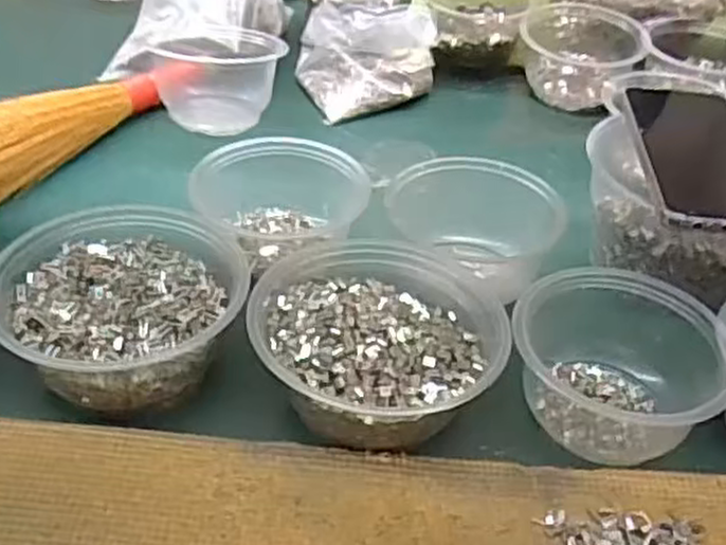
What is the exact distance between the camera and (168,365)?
1.372 feet

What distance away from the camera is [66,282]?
0.447 metres

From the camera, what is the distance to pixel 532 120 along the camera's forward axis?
72.6 cm

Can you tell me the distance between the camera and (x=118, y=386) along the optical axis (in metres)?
0.411

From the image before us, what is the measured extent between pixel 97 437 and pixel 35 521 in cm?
5.4

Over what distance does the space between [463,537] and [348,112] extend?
0.417 m

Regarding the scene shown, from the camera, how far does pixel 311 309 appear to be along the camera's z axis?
0.437 metres

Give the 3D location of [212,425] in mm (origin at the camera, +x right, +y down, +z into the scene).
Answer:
(-85, 87, 459)

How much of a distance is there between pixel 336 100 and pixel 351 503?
16.14 inches

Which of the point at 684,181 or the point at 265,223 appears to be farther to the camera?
the point at 684,181

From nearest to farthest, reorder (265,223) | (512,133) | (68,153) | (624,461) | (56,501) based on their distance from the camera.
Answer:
(56,501) → (624,461) → (265,223) → (68,153) → (512,133)

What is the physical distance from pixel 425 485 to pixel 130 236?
22.3cm

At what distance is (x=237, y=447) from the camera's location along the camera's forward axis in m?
0.420

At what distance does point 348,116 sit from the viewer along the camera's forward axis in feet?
2.319

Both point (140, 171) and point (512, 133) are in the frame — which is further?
point (512, 133)

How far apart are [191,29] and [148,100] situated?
8.4 cm

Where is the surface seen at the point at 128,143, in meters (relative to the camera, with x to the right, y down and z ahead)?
(-0.189, -0.104, 0.654)

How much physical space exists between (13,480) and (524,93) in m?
0.563

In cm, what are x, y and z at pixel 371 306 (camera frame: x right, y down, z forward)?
(0.5, 1.8, 43.6)

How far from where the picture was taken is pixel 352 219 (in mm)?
542

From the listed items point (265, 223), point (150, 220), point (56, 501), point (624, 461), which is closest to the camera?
point (56, 501)

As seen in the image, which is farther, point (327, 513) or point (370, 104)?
point (370, 104)

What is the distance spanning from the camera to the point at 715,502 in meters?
0.410
